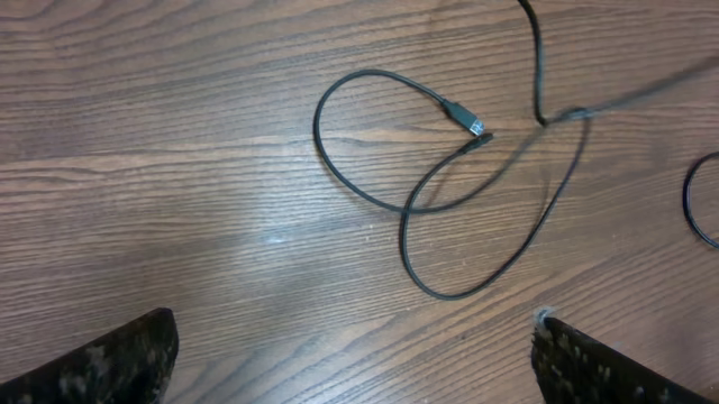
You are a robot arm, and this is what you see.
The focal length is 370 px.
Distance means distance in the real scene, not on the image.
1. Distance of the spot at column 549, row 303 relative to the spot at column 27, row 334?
Roughly 43.3 cm
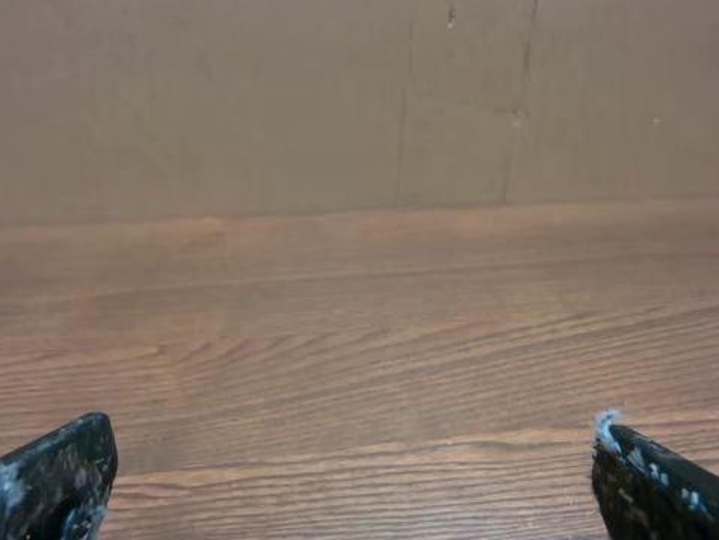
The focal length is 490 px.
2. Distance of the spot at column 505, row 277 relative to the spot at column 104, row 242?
Roughly 43.3 cm
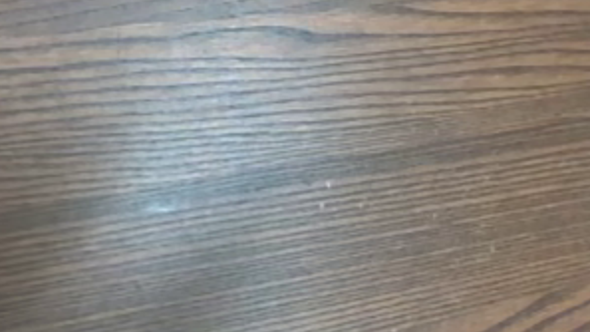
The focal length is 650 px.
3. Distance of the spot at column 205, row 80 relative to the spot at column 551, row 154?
Roughly 19.3 cm
